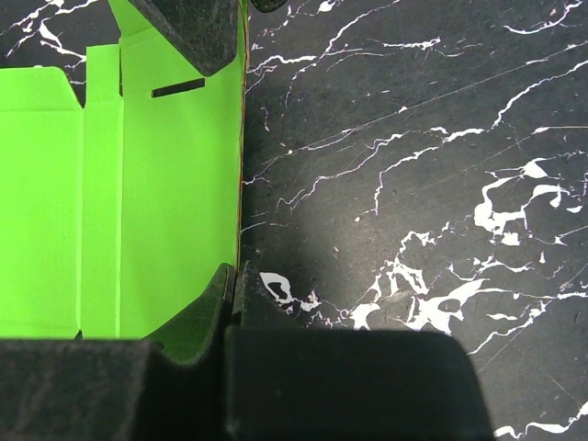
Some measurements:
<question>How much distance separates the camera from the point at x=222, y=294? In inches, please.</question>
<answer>~4.2 inches</answer>
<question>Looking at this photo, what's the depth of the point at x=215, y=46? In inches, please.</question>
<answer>~4.1 inches</answer>
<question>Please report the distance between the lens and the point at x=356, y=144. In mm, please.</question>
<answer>~202 millimetres</answer>
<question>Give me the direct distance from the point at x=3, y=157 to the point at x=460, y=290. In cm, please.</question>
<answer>~24.5 centimetres</answer>
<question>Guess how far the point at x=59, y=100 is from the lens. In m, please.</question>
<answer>~0.200 metres</answer>
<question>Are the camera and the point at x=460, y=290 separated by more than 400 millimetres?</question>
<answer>no</answer>
